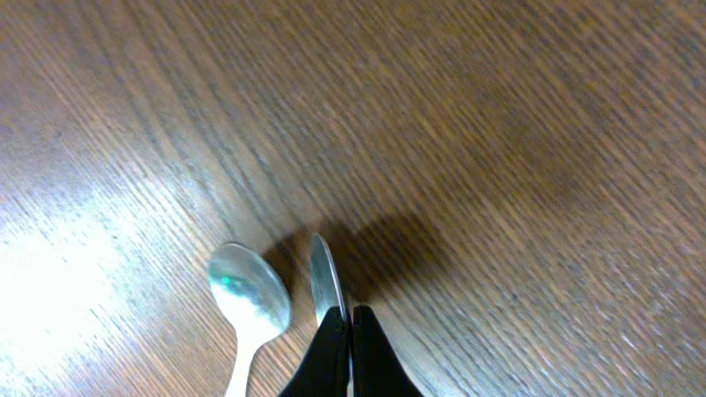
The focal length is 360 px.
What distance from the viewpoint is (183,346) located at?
12.3 cm

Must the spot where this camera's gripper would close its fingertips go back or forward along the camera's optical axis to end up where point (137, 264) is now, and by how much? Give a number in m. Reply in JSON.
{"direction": "forward", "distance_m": 0.029}

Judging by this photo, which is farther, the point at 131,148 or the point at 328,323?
the point at 131,148

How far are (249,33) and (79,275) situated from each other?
10.7cm

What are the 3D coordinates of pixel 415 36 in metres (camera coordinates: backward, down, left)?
(-0.094, -0.043, -0.016)

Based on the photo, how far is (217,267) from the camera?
4.20 inches

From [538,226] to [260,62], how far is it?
9.0 cm

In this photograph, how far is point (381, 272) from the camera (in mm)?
103

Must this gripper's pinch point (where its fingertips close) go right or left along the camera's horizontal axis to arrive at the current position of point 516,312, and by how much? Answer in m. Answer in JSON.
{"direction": "right", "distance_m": 0.044}

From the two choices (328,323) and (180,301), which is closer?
(328,323)

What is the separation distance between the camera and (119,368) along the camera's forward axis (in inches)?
5.16

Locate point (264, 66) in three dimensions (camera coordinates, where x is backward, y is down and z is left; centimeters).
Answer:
(-10.5, -3.9, 2.7)

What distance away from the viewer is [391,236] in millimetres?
101

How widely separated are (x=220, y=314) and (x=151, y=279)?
1.11 inches

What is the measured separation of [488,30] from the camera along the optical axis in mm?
89

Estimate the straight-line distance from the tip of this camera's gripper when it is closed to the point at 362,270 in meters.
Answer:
0.016

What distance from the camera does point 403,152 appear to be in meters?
0.098

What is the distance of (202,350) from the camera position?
0.398ft

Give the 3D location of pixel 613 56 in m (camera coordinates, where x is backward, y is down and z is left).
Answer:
(-0.084, -0.034, -0.061)

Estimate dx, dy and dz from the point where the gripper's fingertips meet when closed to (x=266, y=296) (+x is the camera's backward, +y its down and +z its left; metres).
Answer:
(-0.009, -0.006, 0.025)

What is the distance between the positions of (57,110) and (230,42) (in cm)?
7.2

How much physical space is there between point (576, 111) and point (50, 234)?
0.581ft

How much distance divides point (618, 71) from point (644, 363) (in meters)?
0.073

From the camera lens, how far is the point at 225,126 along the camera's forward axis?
110mm

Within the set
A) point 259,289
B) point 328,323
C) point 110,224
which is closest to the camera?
point 328,323

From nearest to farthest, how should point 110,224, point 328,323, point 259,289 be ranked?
1. point 328,323
2. point 259,289
3. point 110,224

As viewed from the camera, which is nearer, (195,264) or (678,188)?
(678,188)
